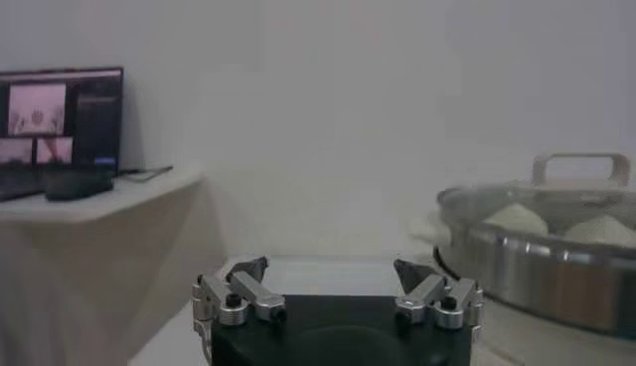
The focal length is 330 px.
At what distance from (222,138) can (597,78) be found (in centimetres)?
79.9

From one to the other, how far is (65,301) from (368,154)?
0.945 m

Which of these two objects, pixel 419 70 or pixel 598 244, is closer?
pixel 598 244

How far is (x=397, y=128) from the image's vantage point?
712 mm

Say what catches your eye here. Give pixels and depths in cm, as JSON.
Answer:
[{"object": "covered steamer", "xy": [537, 269], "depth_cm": 27.9}]

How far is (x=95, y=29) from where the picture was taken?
31.30 inches

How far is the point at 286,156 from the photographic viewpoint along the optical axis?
764 mm

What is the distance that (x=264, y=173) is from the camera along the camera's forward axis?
0.779 m

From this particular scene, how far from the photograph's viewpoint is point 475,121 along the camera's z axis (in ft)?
2.242

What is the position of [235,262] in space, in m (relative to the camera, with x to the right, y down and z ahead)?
(-0.202, 0.185, 0.779)

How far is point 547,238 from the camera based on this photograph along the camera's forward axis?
27.8 centimetres

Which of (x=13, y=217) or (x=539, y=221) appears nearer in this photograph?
(x=539, y=221)

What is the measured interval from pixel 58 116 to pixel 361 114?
74.4 centimetres

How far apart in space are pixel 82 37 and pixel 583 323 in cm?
108.0

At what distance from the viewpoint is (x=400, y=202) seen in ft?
2.411

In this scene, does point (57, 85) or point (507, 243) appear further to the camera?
point (57, 85)

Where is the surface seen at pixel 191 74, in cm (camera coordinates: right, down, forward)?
(-30.5, -26.2, 77.3)

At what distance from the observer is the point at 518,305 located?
290 mm
